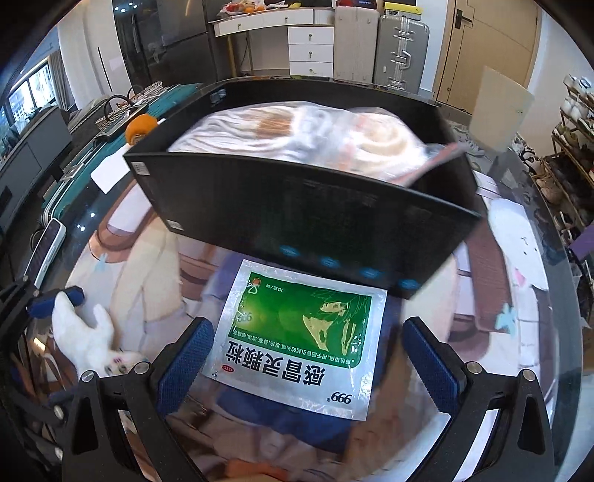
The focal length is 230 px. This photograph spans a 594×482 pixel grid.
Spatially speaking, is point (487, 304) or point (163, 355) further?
point (487, 304)

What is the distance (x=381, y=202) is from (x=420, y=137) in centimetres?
11.5

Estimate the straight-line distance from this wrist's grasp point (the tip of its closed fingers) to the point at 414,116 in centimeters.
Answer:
15.8

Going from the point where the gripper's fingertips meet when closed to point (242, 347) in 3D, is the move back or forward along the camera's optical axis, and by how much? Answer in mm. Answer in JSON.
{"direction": "back", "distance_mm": 21}

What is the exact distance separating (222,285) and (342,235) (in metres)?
0.079

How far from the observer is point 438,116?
112 millimetres

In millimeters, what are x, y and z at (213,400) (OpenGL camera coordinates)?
(-49, -75, -94)

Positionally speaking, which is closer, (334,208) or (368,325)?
(334,208)

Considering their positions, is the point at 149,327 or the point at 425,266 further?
the point at 149,327

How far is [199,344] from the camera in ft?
0.305

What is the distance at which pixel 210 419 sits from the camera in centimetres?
8.8

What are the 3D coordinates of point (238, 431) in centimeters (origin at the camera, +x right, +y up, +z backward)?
(-3.5, -8.8, -8.6)

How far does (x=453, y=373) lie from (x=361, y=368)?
0.050 m

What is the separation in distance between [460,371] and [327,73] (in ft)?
6.241

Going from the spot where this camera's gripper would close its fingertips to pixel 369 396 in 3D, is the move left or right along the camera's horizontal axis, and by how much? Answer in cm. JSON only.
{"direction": "right", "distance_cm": 3.0}

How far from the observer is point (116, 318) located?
11.3 centimetres

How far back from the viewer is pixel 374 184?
67 millimetres

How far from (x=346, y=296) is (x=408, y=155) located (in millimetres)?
81

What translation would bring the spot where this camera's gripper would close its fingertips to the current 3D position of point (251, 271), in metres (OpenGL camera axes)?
(-0.034, 0.028, -0.002)

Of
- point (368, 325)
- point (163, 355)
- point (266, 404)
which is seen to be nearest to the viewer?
point (163, 355)

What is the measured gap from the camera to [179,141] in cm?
11.6

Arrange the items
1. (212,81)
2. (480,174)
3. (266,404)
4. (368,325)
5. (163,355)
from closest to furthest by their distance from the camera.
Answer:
(163,355) → (266,404) → (368,325) → (480,174) → (212,81)

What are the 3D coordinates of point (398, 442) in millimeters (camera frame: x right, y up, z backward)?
(46, -95, -81)

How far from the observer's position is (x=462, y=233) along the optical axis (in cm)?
6.9

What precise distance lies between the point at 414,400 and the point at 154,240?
0.666 ft

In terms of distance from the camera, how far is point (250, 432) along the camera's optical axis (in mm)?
86

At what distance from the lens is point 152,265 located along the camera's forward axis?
0.445ft
